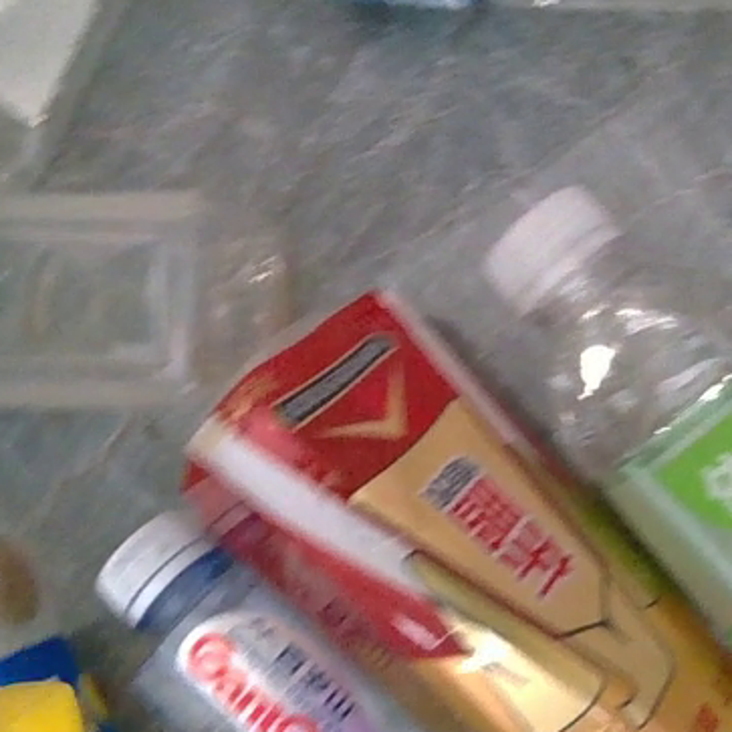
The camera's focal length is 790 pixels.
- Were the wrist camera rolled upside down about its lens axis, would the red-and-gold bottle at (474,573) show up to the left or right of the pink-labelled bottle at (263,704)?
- Left.
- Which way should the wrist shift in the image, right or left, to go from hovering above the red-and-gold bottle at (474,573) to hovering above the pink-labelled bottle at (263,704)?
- Left.
